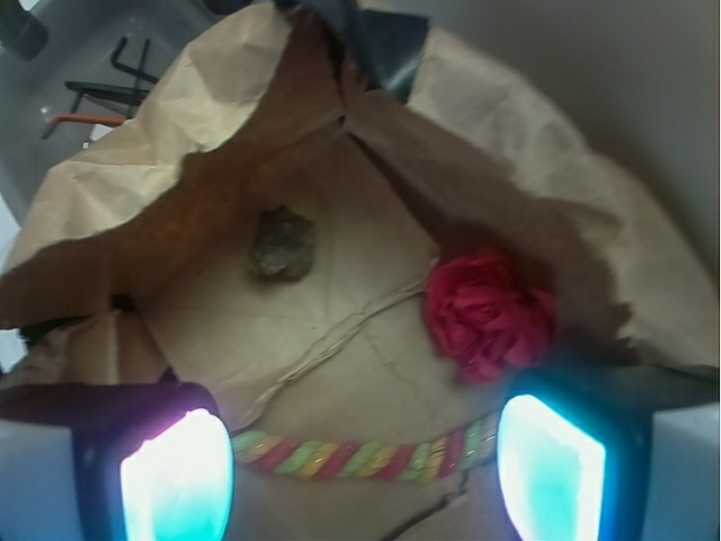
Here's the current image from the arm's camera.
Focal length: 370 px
If the red flower at (490,315) is nudged a bit to the left in the camera view, does the horizontal gap between it and the rock shrink?
1) yes
2) no
1) yes
To pan the camera from the red flower at (490,315) toward the rock, which way should it turn, left or right?
1) left
2) right
1) left
